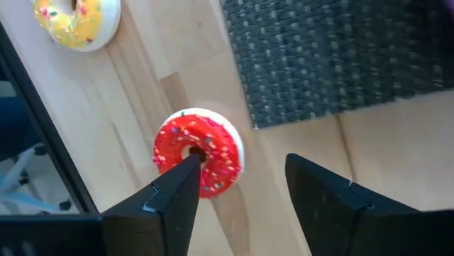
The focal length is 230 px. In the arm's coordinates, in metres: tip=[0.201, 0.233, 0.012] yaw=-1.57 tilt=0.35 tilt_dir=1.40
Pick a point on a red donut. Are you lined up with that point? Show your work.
Red donut: at (220, 158)
Going straight down, the gripper lands at: (260, 146)
Offset right in the image ≈ -0.017 m
Offset up in the image ≈ -0.002 m
Image right, in the arm's axes = (cos(yaw), sin(yaw)) = (cos(-1.57), sin(-1.57)) = (0.001, -1.000)
Image up, in the arm's axes = (-sin(yaw), cos(yaw)) = (1.000, 0.001)
Move = offset right × image right + offset up × image up = -0.017 × (0.001, -1.000) + (-0.002) × (1.000, 0.001) = (-0.002, 0.017) m
Target = tip + move = (0.201, 0.233) + (-0.002, 0.017) = (0.199, 0.250) m
Length of the move = √((-0.002)² + 0.017²) = 0.017 m
Lined up (within 0.02 m)? 0.017 < 0.02, so yes
